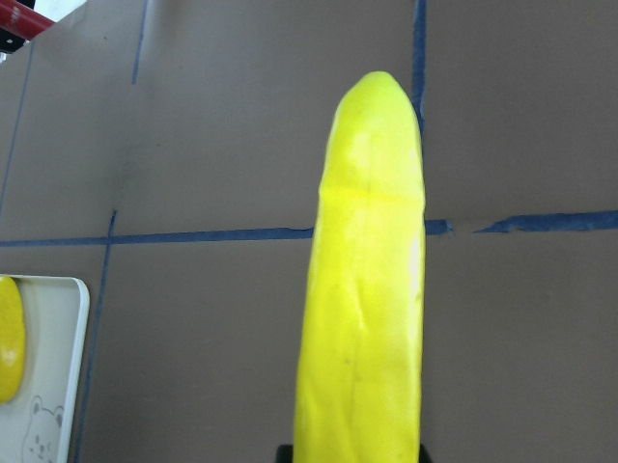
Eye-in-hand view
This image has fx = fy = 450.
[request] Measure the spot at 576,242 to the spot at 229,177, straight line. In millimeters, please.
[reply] 296
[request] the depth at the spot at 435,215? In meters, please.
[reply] 0.30
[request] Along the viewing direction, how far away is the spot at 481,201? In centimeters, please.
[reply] 28
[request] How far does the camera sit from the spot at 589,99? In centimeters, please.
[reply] 25
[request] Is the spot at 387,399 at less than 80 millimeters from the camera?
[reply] Nope
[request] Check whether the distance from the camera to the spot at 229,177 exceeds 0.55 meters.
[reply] Nope
